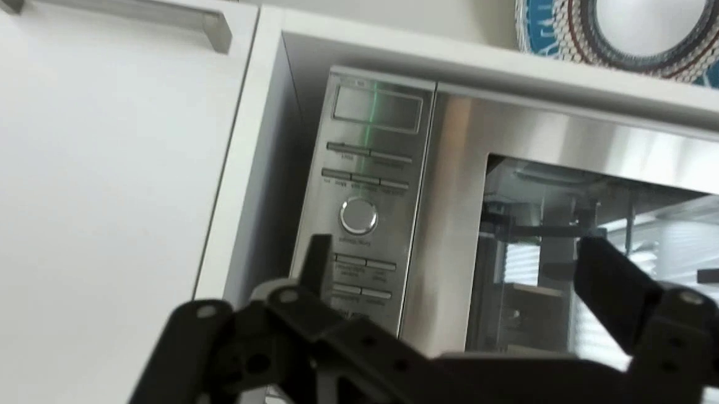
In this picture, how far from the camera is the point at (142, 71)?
34.9 centimeters
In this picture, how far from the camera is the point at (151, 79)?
34.8 centimeters
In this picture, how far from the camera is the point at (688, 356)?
8.6 centimeters
